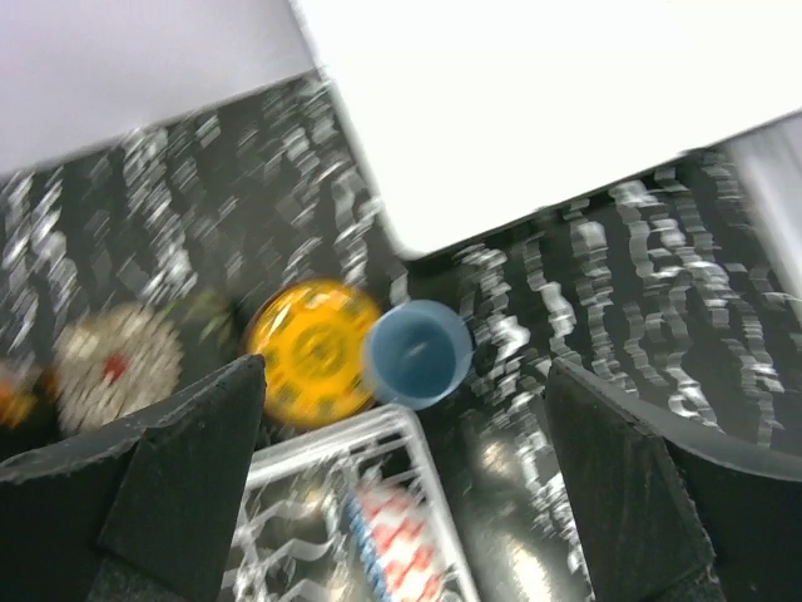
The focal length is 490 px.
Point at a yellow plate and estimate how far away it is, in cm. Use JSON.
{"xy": [307, 332], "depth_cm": 49.5}
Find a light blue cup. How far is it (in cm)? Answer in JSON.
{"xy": [419, 348], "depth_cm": 47.0}
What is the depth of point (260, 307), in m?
0.50
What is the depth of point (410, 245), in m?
0.46
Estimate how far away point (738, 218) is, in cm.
46.6
